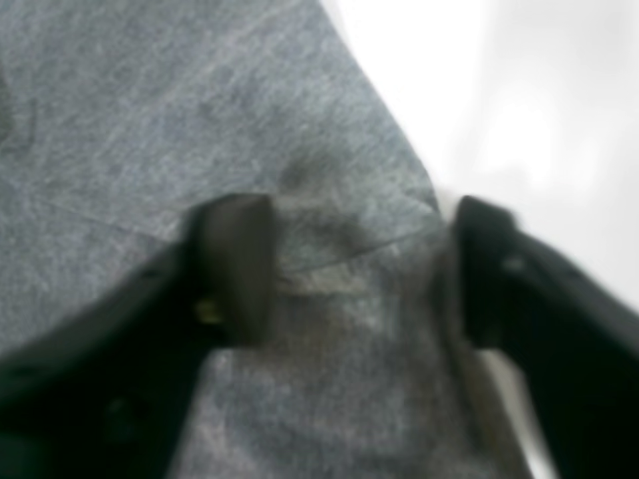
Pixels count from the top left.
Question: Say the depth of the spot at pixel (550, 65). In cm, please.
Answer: 11.3 cm.

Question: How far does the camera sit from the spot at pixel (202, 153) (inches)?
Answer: 4.9 in.

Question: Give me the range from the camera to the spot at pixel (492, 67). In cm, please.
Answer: 12.0 cm.

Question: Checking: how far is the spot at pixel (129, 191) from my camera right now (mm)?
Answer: 130 mm.

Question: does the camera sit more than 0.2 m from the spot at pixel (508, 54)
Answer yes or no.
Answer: No.

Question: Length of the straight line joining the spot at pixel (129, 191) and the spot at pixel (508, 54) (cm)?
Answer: 13.6 cm.

